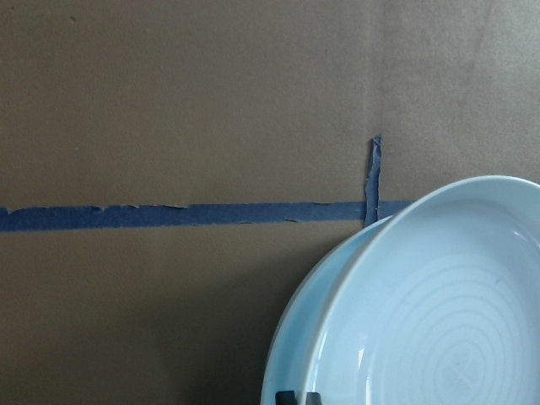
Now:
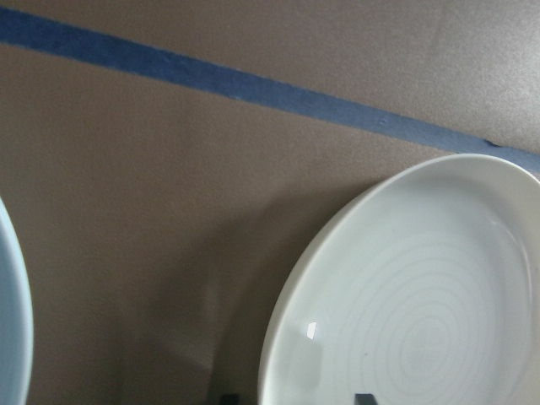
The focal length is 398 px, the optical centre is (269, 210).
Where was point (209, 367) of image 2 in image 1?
out of view
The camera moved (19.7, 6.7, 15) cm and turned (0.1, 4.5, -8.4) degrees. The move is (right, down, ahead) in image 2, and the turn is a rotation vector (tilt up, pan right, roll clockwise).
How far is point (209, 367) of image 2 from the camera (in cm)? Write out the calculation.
Match in image 1: out of view, so can't triangulate
Estimated depth ≈ 16.7 cm
